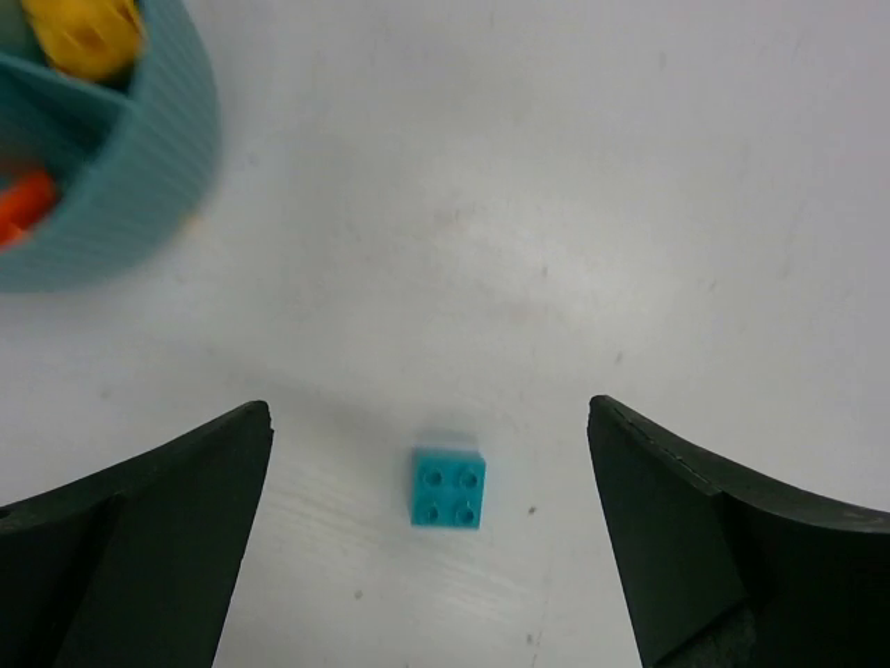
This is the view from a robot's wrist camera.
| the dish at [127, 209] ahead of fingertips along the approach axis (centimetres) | 6.1 |
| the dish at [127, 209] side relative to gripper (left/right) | left |
